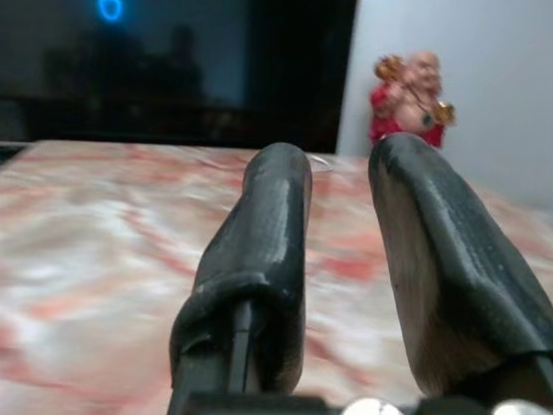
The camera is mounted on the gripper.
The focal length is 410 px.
Depth of point (3, 358) from the viewer?
A. 14.4 inches B. 9.2 inches
B
Report the depth value at point (551, 363).
A. 1.1 inches B. 0.5 inches C. 0.2 inches D. 2.5 inches
D
What's the as-the-crow-flies distance from point (24, 306) to point (11, 328)?
A. 1.5 inches B. 2.3 inches C. 1.0 inches
C
Distance of point (94, 273) from the lens?
A. 13.0 inches B. 2.9 inches C. 1.3 inches D. 6.1 inches
A
Along the viewing direction, how far away is point (368, 368)?
A. 9.7 inches B. 6.2 inches C. 24.2 inches D. 15.4 inches
A
How far do you reckon point (368, 368) is from point (551, 363)?
A. 7.9 inches B. 17.1 inches C. 37.1 inches
A
distance from camera to point (24, 306)?
A. 11.1 inches B. 5.9 inches C. 3.2 inches D. 20.9 inches
A
Say how far point (94, 273) is from point (193, 215).
A. 2.9 inches B. 1.5 inches C. 0.7 inches D. 5.9 inches
D
